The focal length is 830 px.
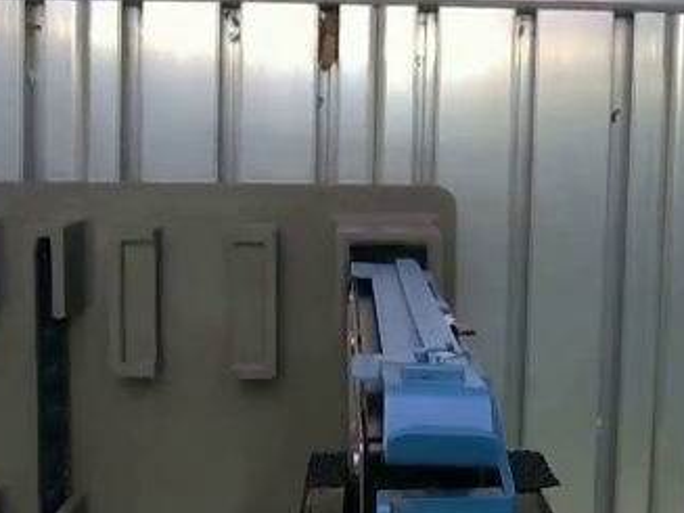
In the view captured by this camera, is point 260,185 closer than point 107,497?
Yes

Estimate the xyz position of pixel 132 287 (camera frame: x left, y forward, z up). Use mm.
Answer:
(81, 328, -12)

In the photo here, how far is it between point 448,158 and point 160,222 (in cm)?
11.8

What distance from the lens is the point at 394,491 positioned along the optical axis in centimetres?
13.7

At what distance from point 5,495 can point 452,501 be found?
0.894 ft

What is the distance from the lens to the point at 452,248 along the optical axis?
1.095 ft

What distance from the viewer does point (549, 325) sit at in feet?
1.123

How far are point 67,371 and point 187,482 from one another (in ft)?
0.214

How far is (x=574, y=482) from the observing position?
351 mm

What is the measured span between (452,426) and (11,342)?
25.2cm

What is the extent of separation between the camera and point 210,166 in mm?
336

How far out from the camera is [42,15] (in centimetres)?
33.4

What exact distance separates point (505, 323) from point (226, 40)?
0.531ft

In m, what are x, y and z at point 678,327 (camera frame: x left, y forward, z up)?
(-0.139, 0.341, -0.029)

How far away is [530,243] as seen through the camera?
33.8 cm

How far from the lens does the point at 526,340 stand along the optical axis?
344 mm

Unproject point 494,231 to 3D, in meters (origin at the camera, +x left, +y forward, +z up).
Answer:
(-0.062, 0.337, 0.010)

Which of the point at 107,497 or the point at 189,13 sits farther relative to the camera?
the point at 107,497

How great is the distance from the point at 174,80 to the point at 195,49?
0.050ft

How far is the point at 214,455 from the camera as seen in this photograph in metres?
0.344
